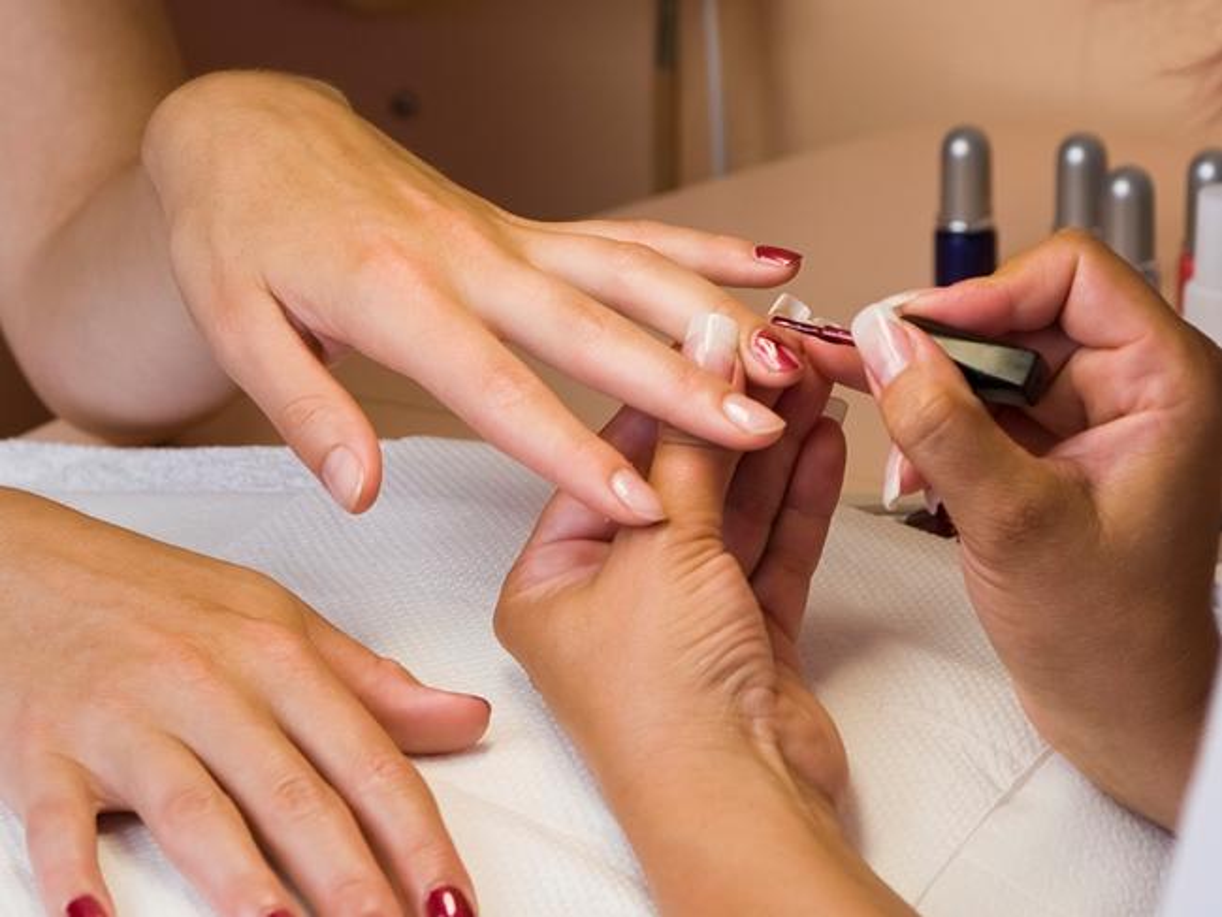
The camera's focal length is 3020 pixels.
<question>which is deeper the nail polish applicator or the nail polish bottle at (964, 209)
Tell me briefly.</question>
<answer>The nail polish bottle.</answer>
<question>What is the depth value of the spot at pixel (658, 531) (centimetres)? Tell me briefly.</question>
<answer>Depth: 73 centimeters.</answer>
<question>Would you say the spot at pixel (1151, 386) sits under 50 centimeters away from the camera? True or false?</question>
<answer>false</answer>
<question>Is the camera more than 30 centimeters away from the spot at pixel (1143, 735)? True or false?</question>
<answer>true</answer>
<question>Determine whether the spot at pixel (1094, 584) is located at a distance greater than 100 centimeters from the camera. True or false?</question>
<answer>false</answer>
